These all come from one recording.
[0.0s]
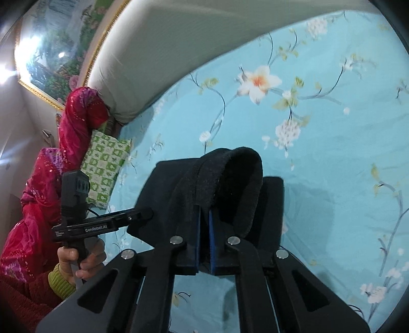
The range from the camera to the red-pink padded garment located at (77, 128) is 53.7 cm.
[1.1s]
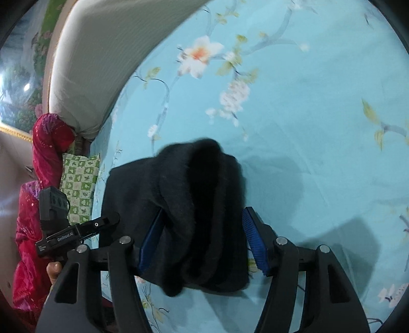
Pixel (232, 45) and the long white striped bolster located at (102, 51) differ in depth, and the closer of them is pixel (232, 45).
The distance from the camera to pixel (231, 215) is 12.8 cm.
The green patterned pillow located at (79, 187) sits 52.7 cm from the camera.
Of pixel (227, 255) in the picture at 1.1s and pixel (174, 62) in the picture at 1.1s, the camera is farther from pixel (174, 62) in the picture at 1.1s.
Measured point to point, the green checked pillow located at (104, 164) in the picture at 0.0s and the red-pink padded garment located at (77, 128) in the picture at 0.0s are 23.1 cm apart.
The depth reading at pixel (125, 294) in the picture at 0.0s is 4.3 cm.
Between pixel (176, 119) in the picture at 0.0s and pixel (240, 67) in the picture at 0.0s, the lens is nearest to pixel (240, 67) in the picture at 0.0s.
